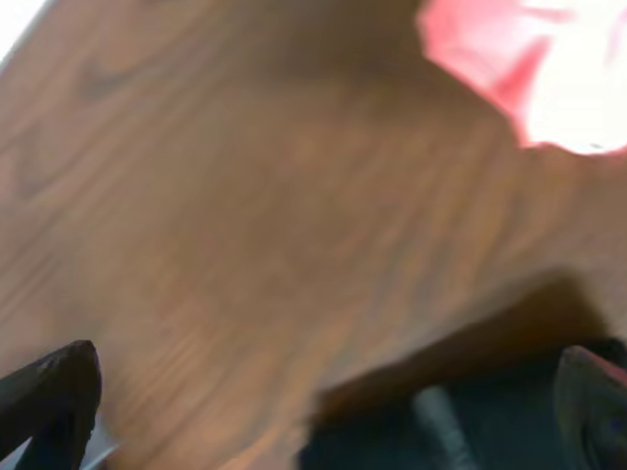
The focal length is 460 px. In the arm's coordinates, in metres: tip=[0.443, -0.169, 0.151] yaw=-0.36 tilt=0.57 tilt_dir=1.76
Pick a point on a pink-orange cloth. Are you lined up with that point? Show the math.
Pink-orange cloth: pixel (588, 40)
Going straight down, the gripper lands at: (424, 293)
Offset right in the picture: about 0.073 m
Offset up in the picture: about 0.111 m
Picture right, in the arm's axes = (cos(yaw), sin(yaw)) = (cos(-0.36), sin(-0.36)) = (0.936, -0.352)
Picture up, in the arm's axes = (-sin(yaw), cos(yaw)) = (0.352, 0.936)
Move = offset right * picture right + offset up * picture up = 0.073 * (0.936, -0.352) + 0.111 * (0.352, 0.936) = (0.107, 0.078) m
Goal = tip + move = (0.443, -0.169) + (0.107, 0.078) = (0.550, -0.091) m
Distance to move = sqrt(0.107^2 + 0.078^2) = 0.132 m
Lined up (within 0.02 m)? 0.132 >= 0.02, so no
